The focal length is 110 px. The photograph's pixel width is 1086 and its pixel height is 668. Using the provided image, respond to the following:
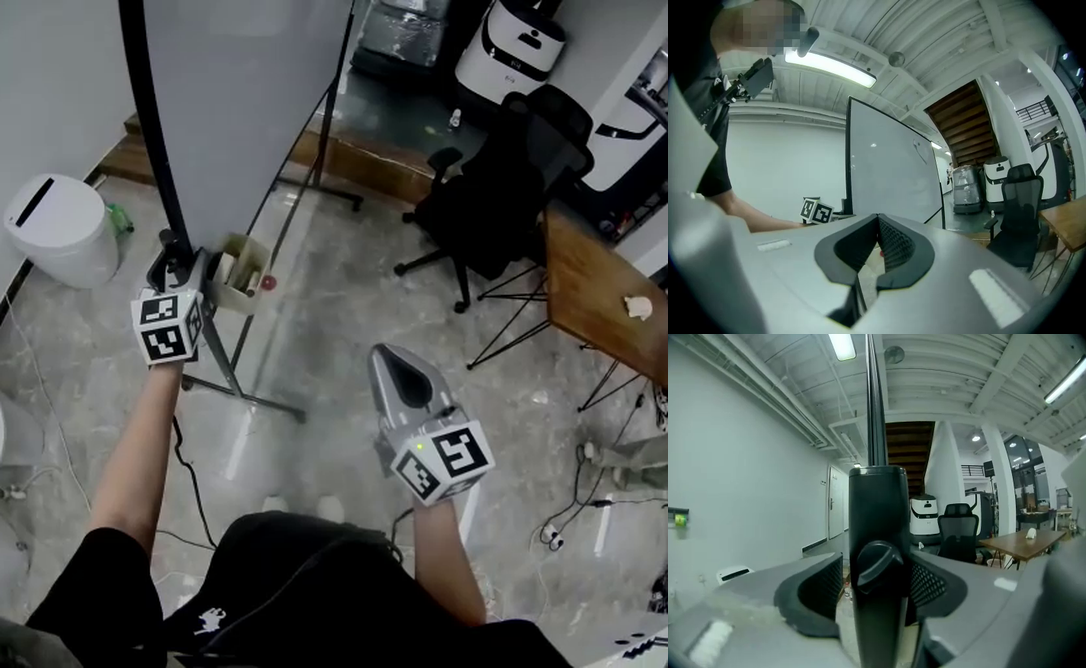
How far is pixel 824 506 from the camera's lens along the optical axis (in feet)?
8.911

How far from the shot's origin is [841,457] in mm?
3340

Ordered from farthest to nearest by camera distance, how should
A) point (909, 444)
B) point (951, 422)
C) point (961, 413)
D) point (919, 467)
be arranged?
point (919, 467) > point (909, 444) > point (951, 422) > point (961, 413)

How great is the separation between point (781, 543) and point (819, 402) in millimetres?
2412

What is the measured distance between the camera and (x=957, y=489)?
5.552 ft

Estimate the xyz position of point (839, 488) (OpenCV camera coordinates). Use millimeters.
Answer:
(-1173, -387, 3441)

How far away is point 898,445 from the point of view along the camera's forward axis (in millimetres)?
2411

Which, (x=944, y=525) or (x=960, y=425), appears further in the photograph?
(x=960, y=425)

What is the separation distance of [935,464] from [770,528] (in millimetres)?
3305

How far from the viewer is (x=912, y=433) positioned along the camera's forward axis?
85.82 inches

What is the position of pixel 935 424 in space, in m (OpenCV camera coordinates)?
(1.313, -1.653, 2.094)

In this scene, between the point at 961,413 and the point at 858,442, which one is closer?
the point at 961,413

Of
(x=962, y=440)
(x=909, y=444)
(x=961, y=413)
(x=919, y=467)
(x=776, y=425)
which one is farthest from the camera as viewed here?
(x=962, y=440)

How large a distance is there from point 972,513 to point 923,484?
2176 mm

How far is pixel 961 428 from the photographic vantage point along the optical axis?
391.6 centimetres

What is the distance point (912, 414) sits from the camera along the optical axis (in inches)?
62.71

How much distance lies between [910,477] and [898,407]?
73.34 inches

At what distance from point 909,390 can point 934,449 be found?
1.416 m

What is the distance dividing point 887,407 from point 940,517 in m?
1.822

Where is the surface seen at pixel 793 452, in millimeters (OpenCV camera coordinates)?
(-1504, -867, 1666)

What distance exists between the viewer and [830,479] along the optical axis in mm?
2926

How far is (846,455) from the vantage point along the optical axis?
3.186m

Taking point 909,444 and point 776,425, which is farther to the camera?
point 909,444
